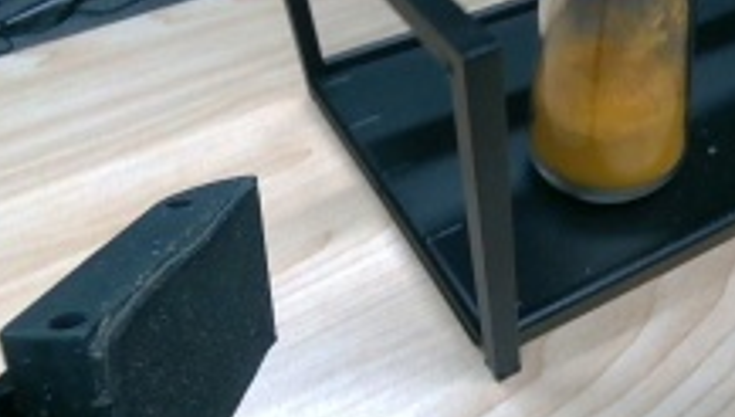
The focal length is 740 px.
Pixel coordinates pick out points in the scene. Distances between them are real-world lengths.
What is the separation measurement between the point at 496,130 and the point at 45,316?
0.125 meters

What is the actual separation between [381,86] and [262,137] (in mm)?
64

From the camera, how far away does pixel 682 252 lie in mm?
264

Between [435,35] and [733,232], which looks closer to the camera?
[435,35]

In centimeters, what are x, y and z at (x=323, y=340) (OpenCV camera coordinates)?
(-1.5, 5.0, 28.7)

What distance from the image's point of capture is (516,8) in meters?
0.405

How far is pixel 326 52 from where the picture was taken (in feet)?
1.419

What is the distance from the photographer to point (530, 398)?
0.252 metres

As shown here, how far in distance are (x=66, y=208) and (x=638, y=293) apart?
0.263m

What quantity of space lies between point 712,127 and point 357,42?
21.0 cm

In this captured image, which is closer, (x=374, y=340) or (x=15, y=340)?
(x=15, y=340)

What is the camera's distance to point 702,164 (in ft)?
0.977

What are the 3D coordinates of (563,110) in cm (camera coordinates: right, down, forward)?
(7.3, -3.7, 26.6)

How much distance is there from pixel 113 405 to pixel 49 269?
0.958 ft

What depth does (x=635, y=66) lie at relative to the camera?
24.4 centimetres

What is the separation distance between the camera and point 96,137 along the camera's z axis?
0.409 metres

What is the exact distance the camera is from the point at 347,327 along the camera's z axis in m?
0.290

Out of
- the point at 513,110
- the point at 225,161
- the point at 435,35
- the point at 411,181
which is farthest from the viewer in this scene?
the point at 225,161

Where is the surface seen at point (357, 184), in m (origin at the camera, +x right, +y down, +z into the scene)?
(-0.003, -0.011, 0.347)

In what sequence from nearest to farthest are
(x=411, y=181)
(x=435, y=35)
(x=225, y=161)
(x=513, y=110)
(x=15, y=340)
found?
(x=15, y=340)
(x=435, y=35)
(x=411, y=181)
(x=513, y=110)
(x=225, y=161)

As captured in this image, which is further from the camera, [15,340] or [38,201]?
[38,201]

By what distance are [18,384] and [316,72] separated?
0.327 m

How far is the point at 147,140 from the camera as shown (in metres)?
0.398
